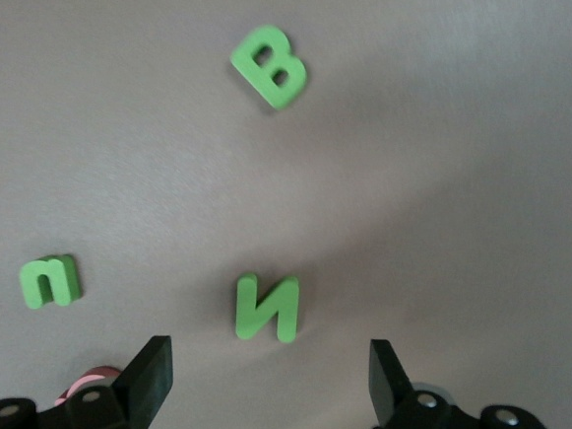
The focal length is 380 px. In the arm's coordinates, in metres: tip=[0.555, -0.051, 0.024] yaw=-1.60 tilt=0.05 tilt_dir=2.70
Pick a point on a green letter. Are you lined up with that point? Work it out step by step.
Green letter: at (282, 302)
Going straight down, the gripper lands at: (275, 332)
Offset right in the picture ≈ 0.004 m
Offset up in the picture ≈ 0.018 m
Picture right, in the arm's axes = (cos(yaw), sin(yaw)) = (cos(-1.60), sin(-1.60)) = (-0.029, -1.000)
Picture up, in the arm's axes = (-sin(yaw), cos(yaw)) = (1.000, -0.029)
Move = offset right · picture right + offset up · picture up = 0.004 · (-0.029, -1.000) + 0.018 · (1.000, -0.029) = (0.018, -0.005) m
Goal = tip + move = (0.555, -0.051) + (0.018, -0.005) = (0.573, -0.056) m
Length of the move = √(0.018² + (-0.005)²) = 0.019 m
Lined up (within 0.02 m)? 0.019 < 0.02, so yes
